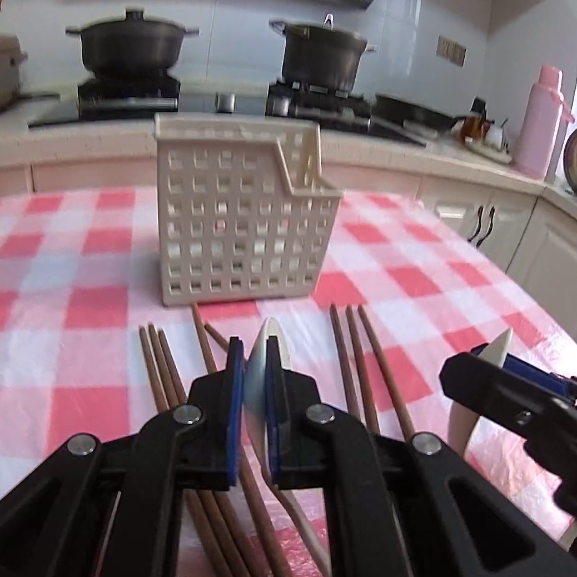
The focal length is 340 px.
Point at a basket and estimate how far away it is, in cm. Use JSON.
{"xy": [247, 205], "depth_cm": 25.2}
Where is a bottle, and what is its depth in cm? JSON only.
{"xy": [537, 143], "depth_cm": 75.8}
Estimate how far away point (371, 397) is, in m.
0.227
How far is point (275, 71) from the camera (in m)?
0.989
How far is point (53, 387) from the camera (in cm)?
20.0
